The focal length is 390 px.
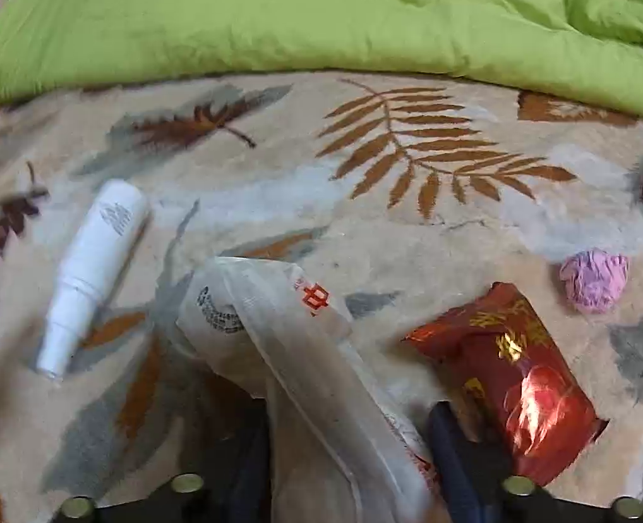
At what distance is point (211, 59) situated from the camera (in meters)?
0.306

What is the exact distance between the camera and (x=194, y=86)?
12.52 inches

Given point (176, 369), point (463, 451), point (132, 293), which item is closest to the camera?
point (463, 451)

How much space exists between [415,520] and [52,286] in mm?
203

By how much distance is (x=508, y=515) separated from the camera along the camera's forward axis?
6.0 cm

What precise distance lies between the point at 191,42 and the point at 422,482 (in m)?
0.366

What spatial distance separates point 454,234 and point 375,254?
0.127 feet

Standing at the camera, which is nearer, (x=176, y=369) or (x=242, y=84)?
(x=176, y=369)

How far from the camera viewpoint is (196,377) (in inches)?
5.38

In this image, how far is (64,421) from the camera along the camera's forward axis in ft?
0.412

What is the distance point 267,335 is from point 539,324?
0.283ft

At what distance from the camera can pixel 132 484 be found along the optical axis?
0.110 meters

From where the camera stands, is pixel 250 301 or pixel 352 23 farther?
pixel 352 23

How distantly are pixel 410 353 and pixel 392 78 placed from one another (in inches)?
9.48

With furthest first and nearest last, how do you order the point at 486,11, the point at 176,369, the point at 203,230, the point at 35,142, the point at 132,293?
the point at 35,142
the point at 486,11
the point at 203,230
the point at 132,293
the point at 176,369

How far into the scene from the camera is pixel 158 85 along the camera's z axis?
336 mm

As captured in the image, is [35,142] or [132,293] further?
[35,142]

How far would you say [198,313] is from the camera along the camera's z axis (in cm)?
12.2

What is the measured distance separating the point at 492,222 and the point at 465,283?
0.041 m

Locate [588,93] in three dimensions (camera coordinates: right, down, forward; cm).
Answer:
(21.9, -15.1, 25.0)

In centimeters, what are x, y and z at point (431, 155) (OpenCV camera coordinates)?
(6.2, -6.2, 21.3)

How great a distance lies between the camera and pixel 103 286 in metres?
0.156

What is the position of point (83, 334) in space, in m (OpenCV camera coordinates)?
(-0.106, 0.029, 0.146)
